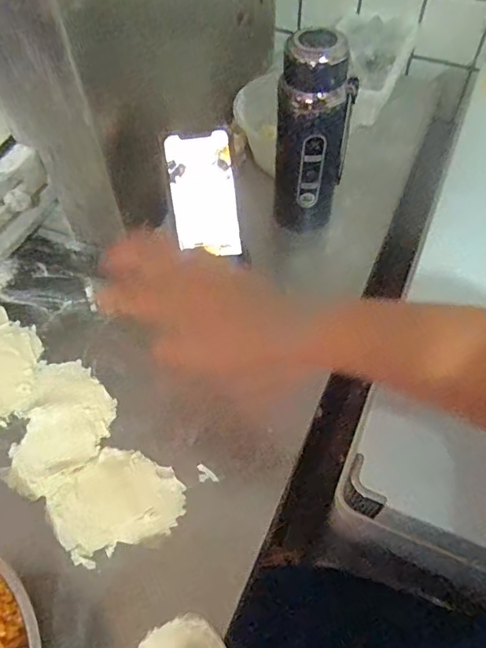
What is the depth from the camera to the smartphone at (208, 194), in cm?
53.0
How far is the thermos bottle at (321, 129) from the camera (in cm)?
55.7
